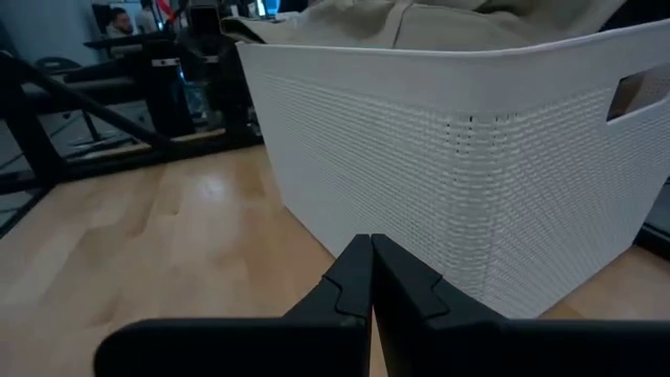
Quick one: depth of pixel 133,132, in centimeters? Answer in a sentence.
From where the picture was taken, pixel 133,132 is about 65.4 cm away.
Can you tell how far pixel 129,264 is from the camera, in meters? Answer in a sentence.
In this image, the depth of pixel 129,264 is roughly 0.398 m.
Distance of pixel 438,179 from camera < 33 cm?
Yep.
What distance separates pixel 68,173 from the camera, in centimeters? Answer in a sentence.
From where the picture was taken, pixel 68,173 is about 65.7 cm away.
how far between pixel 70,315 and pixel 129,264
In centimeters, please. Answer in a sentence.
The distance of pixel 70,315 from pixel 129,264 is about 7.7 cm.
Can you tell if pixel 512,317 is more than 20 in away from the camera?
Nope.
